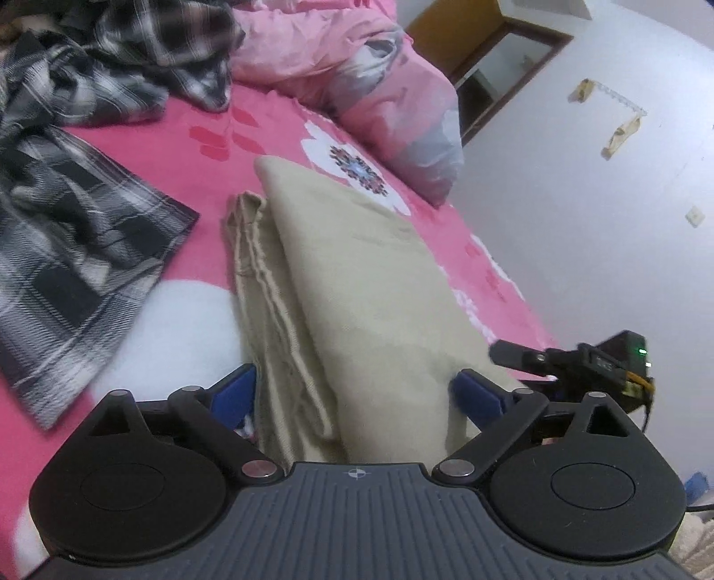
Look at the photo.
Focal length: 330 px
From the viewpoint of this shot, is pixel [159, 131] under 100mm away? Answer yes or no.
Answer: No
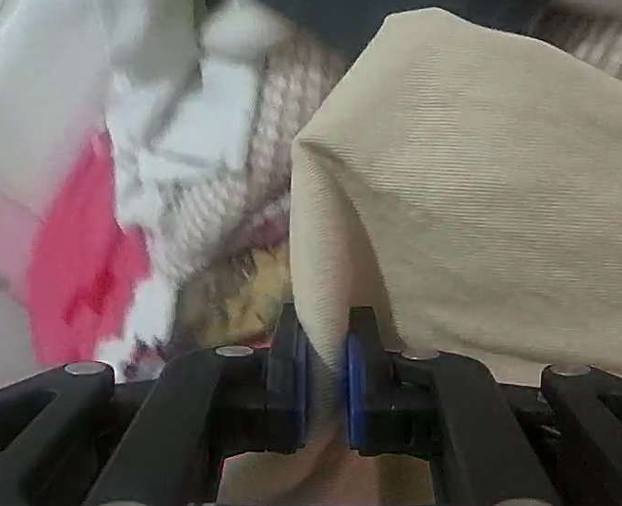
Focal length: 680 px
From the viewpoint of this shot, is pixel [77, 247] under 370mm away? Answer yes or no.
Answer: No
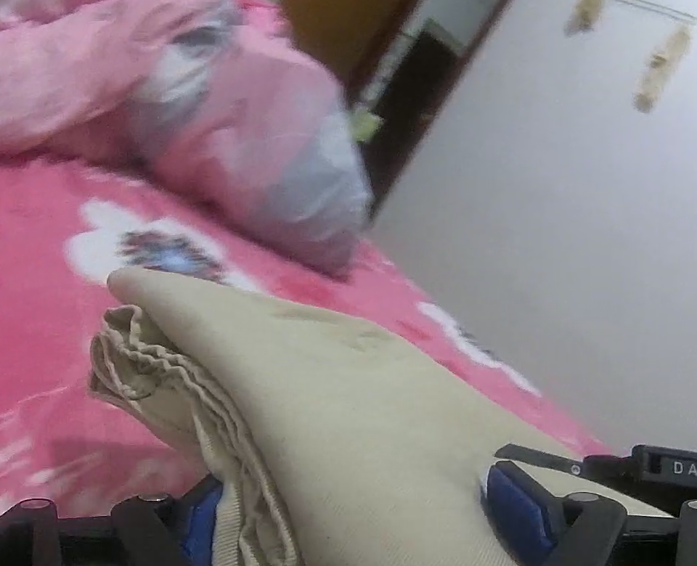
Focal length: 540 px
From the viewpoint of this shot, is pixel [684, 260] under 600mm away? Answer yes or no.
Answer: No
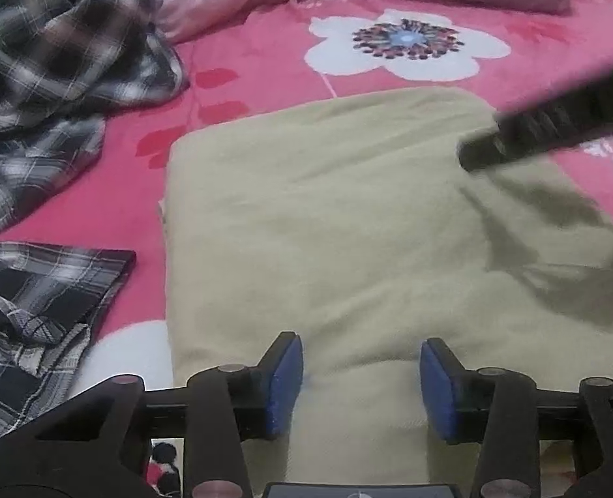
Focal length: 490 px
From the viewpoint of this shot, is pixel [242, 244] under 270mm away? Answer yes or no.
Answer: Yes
